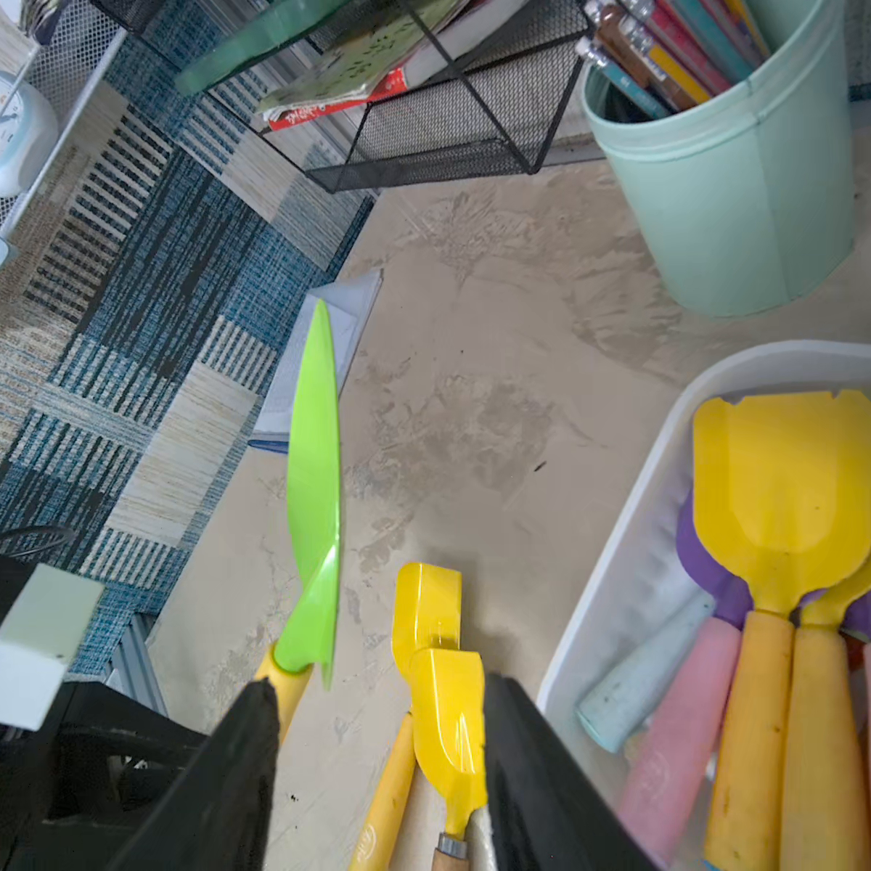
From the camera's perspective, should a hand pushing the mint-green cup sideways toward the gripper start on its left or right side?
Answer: right
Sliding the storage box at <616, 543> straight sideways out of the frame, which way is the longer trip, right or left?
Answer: left
